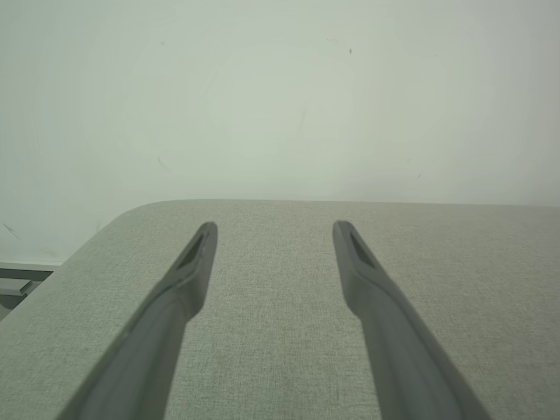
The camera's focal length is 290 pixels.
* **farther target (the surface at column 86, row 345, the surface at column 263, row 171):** surface at column 263, row 171
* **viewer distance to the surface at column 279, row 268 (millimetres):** 315
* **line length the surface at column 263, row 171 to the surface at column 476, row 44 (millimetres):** 488
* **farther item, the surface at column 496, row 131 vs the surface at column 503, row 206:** surface at column 496, row 131
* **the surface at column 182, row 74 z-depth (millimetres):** 582
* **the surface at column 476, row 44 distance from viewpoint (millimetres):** 546
